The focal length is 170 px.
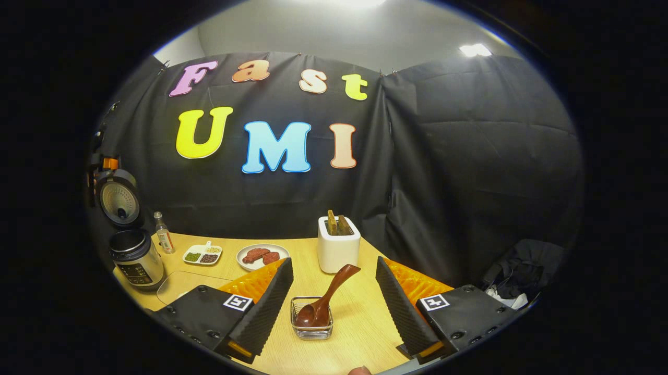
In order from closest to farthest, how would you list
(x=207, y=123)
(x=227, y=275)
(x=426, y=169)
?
(x=227, y=275) < (x=207, y=123) < (x=426, y=169)

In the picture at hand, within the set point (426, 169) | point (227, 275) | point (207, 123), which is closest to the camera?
point (227, 275)

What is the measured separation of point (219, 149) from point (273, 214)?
48.2 cm

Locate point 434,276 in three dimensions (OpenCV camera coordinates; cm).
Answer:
(60.6, 59.4, 76.5)

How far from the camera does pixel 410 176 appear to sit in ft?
3.188

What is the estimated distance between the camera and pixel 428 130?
2.819 ft

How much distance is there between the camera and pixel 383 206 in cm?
105.9

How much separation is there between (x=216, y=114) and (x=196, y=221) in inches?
25.34

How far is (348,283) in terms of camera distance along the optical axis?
1.463ft

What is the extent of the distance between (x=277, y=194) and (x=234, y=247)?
37.9cm

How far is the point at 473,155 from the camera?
643 mm

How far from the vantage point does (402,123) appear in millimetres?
1019

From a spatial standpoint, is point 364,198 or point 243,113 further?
point 364,198

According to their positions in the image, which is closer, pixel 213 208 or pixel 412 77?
pixel 213 208

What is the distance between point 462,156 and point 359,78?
3.084ft

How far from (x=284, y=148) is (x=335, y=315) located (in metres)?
0.837

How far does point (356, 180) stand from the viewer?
1031mm

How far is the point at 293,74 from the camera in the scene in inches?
30.34

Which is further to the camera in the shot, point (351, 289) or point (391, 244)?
point (391, 244)

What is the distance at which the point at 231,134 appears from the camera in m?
0.689

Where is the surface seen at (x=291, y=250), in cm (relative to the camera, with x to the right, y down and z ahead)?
(-18.2, 28.7, 65.0)

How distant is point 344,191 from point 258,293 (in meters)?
0.929

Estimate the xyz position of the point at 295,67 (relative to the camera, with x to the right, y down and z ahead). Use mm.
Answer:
(-255, -890, 767)
